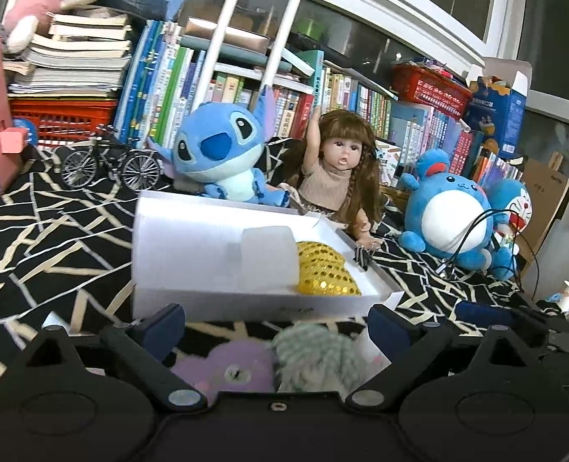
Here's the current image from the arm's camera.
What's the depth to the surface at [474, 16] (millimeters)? around 767 millimeters
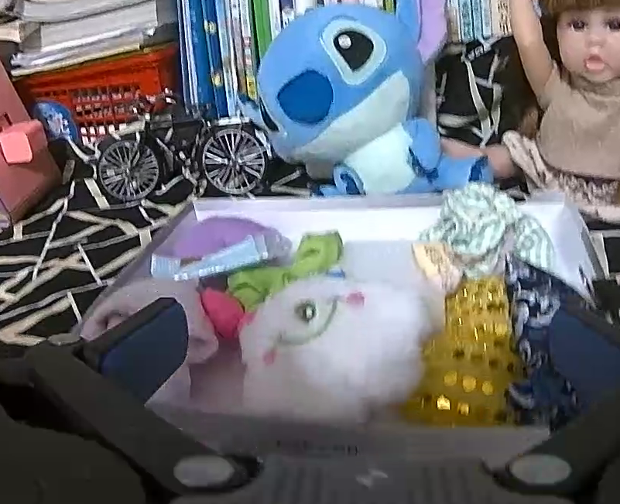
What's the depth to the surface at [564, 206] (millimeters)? around 396 millimeters
